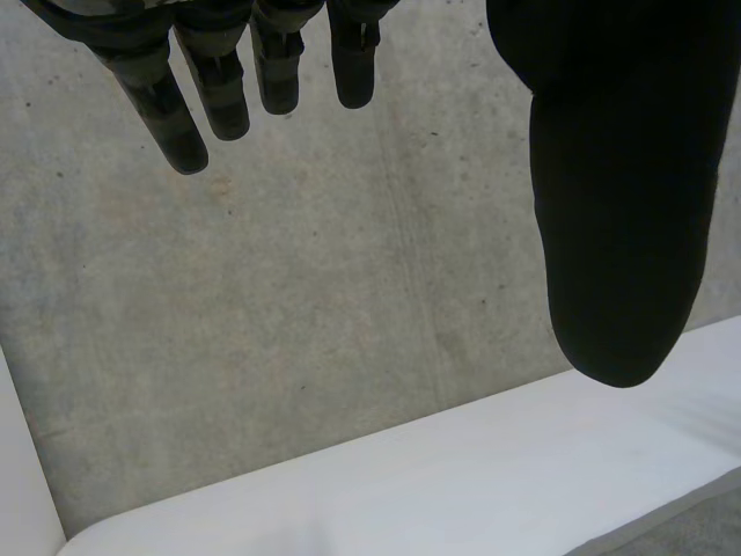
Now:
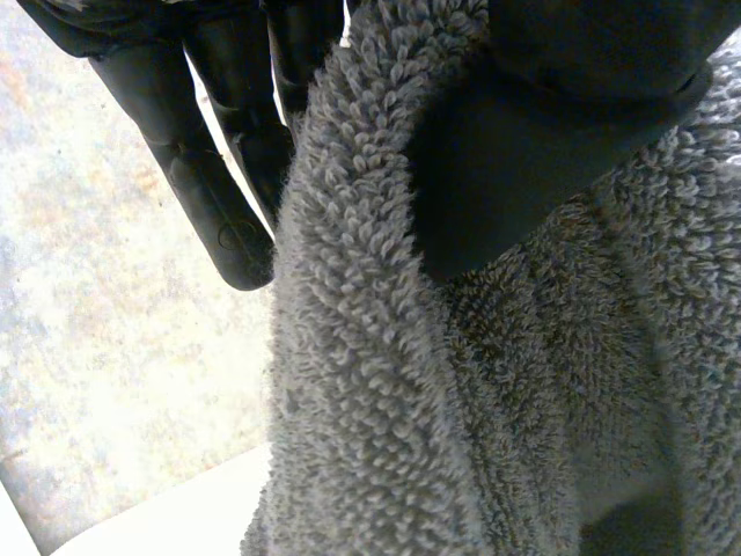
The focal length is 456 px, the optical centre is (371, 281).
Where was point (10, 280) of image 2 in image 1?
[77, 265]
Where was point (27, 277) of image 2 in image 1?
[92, 264]
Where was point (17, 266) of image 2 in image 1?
[85, 253]
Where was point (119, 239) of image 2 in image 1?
[185, 240]
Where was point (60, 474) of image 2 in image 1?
[93, 458]
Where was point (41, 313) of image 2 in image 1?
[99, 301]
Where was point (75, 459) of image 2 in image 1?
[109, 446]
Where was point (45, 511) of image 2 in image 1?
[74, 491]
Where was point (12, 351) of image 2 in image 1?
[67, 334]
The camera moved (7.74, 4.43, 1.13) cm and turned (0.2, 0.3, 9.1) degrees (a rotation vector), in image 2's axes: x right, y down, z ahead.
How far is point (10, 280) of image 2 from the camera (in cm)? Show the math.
In image 1: (77, 265)
Lens distortion: small
With the camera's turn undone = (77, 265) rotated by (-0.2, -0.3, -9.1) degrees = (75, 314)
Parallax in x = 75 − 10 = 65 px
Pixels from centre = 75 − 371 = -296 px
Depth = (focal length × move right − pixels from centre × move ahead) / parallax = (456 × 7.74 − (-296) × 1.13) / 65 = (3529.44 − (-334.48)) / 65 = 3863.92 / 65 = 59.4 cm
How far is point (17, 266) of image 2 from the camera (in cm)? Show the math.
In image 1: (85, 253)
Lens distortion: small
With the camera's turn undone = (85, 253) rotated by (-0.2, -0.3, -9.1) degrees = (81, 300)
Parallax in x = 81 − 17 = 64 px
Pixels from centre = 81 − 371 = -290 px
Depth = (focal length × move right − pixels from centre × move ahead) / parallax = (456 × 7.74 − (-290) × 1.13) / 64 = (3529.44 − (-327.7)) / 64 = 3857.14 / 64 = 60.3 cm
